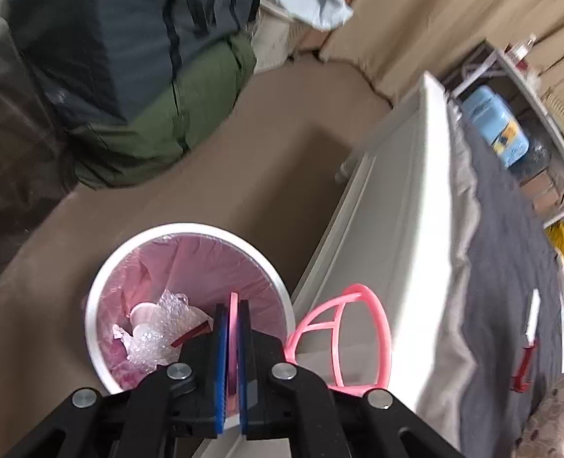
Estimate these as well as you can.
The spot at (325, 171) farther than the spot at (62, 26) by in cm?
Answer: 75.2
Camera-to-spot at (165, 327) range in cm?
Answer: 46.9
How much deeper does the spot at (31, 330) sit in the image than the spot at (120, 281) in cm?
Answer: 8.7
